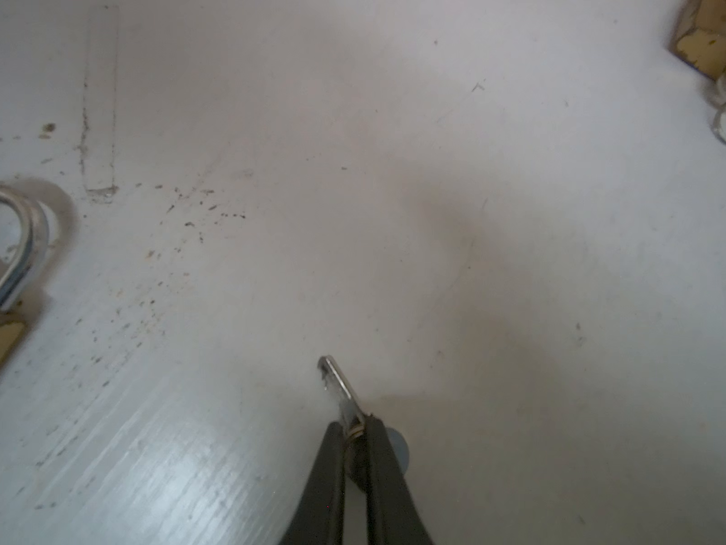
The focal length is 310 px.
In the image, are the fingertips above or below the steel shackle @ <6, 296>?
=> below
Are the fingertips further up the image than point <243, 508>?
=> yes
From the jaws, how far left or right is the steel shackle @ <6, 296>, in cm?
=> 10.6 centimeters left
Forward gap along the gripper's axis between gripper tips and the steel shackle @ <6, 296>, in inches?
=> approx. 0.7 inches
